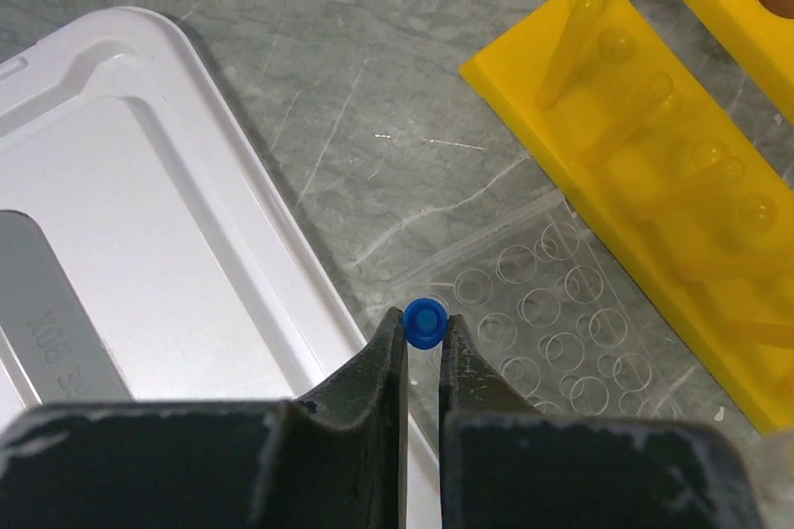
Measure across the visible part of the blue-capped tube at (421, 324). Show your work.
Physical span ≈ 1.2 cm
Opposite edges: (404, 324), (446, 324)
Span in the image = 446 − 404 = 42 px
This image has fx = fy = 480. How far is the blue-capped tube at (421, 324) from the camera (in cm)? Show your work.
Depth = focal length × physical span / span in the image = 480 × 1.2 / 42 = 13.7 cm
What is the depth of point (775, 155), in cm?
22.1
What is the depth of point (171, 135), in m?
0.206
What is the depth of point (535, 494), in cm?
3.1
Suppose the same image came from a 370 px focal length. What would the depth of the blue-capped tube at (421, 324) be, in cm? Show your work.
Depth = focal length × physical span / span in the image = 370 × 1.2 / 42 = 10.6 cm
